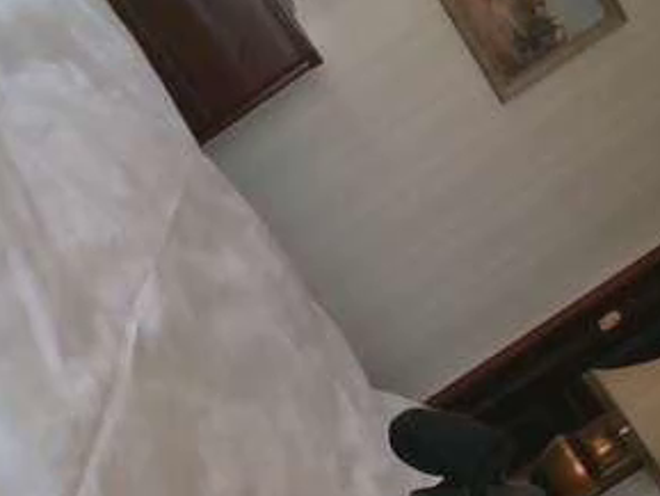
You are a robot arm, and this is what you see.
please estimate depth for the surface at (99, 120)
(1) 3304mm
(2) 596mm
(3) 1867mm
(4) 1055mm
4

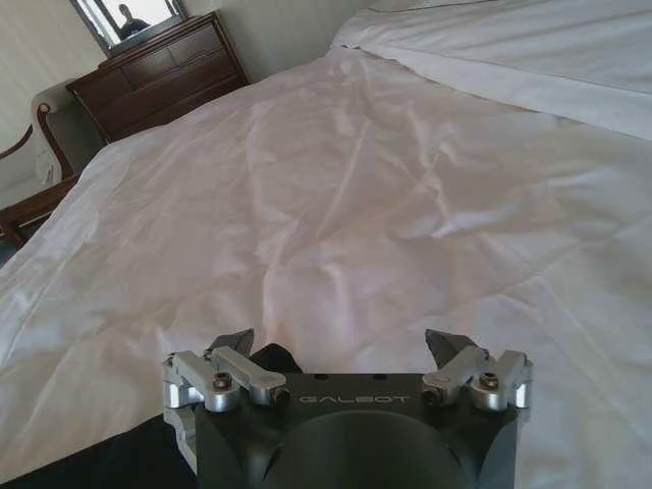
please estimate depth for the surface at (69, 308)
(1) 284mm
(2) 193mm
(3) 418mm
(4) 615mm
4

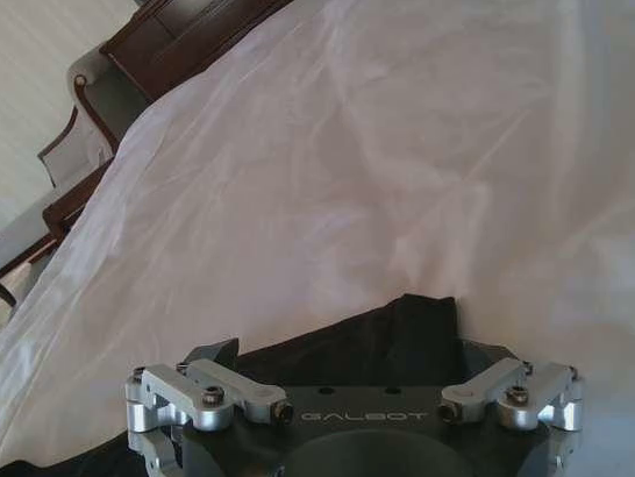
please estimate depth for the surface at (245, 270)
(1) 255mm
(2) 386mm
2

